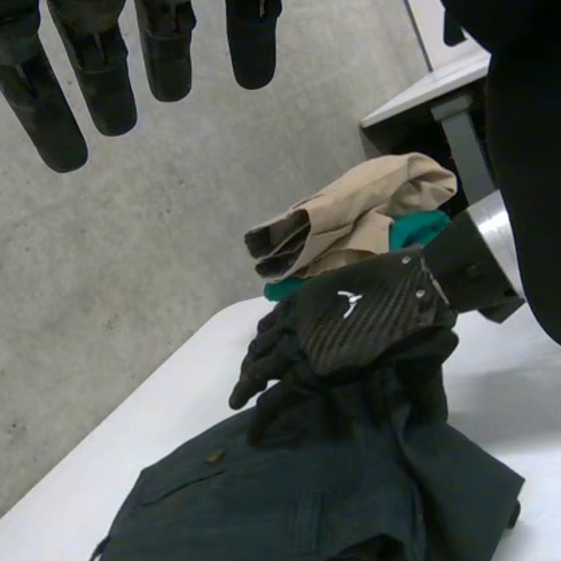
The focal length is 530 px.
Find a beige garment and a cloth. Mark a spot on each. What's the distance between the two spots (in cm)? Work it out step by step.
Beige garment: pixel (338, 226), depth ≈ 56.7 cm
Cloth: pixel (415, 228), depth ≈ 62.4 cm
Difference across the image ≈ 10.0 cm
Depth difference = 62.4 - 56.7 = 5.7 cm
Total distance = √(difference across the image² + depth difference²) = √(10.0² + 5.7²) = 11.5 cm
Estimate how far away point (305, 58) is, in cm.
153.5
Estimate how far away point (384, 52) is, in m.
2.118
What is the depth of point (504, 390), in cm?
42.0
